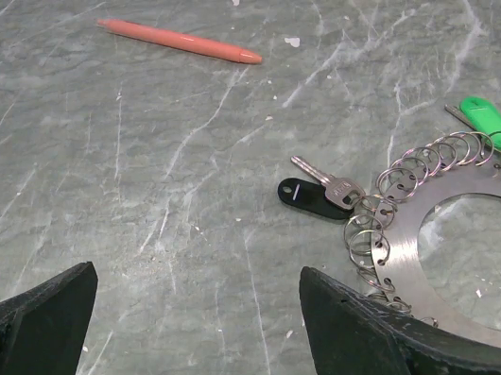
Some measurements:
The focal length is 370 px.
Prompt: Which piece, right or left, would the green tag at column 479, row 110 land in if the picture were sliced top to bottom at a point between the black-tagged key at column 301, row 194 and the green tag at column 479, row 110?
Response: right

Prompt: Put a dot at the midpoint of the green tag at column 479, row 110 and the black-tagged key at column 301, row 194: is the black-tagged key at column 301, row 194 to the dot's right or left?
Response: left

